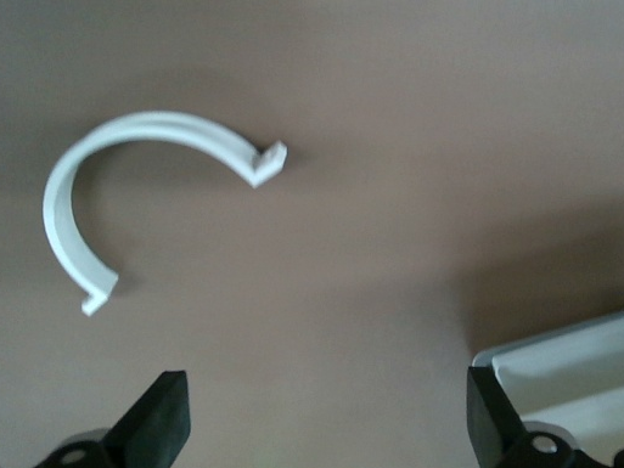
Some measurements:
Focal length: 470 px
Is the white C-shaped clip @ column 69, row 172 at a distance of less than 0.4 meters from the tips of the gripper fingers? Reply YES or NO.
YES.
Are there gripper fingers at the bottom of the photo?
Yes, two dark gripper fingers can be seen there.
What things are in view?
A white curved piece, part of a pale container with a grey rim, and two black gripper fingers are in view on a plain brownish-grey surface.
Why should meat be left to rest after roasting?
Resting helps the meat keep more of its juices when it is cut.
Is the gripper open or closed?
Open, with its fingers apart
